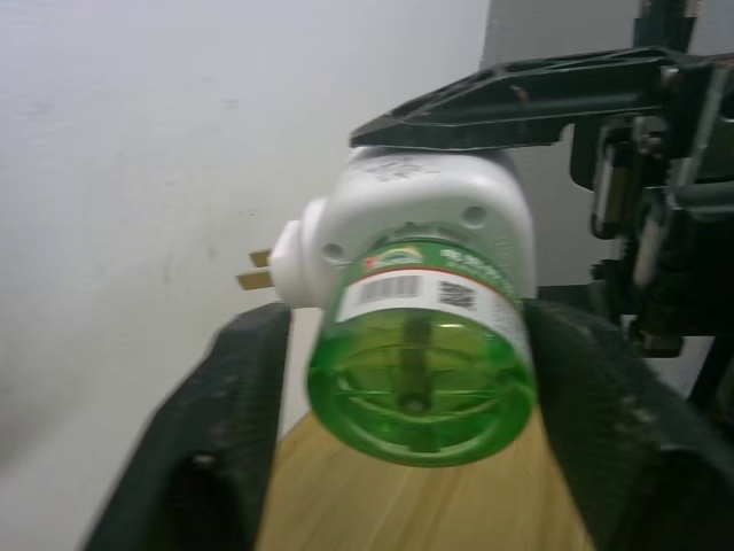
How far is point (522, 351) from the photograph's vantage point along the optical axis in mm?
80

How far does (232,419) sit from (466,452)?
0.05 m

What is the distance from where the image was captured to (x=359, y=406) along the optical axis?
0.09m

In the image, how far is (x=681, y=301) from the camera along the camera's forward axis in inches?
4.31

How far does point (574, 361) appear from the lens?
0.243ft

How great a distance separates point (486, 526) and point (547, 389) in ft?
0.99

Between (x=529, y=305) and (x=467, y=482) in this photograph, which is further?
(x=467, y=482)

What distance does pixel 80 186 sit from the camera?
0.685 ft

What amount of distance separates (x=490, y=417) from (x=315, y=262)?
0.05 meters

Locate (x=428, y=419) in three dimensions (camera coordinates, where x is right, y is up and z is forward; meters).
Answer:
(0.012, -0.028, 0.087)

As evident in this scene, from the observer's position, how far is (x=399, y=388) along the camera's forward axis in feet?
0.28

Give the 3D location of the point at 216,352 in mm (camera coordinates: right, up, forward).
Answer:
(-25, -13, 76)

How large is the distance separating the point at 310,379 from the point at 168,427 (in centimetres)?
2.8

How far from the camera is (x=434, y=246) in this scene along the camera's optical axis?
0.09 metres

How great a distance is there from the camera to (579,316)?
82mm

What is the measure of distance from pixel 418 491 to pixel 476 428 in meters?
0.30

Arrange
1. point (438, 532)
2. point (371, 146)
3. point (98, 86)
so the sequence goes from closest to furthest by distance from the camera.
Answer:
point (371, 146) < point (98, 86) < point (438, 532)

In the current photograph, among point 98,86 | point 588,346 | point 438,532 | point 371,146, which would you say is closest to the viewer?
point 588,346

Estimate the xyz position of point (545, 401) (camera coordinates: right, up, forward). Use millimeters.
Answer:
(34, -24, 84)

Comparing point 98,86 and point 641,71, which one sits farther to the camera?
point 98,86

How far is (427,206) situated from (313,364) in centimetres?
4.0

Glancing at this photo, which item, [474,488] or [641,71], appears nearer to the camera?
[641,71]

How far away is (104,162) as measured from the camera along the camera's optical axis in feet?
0.70
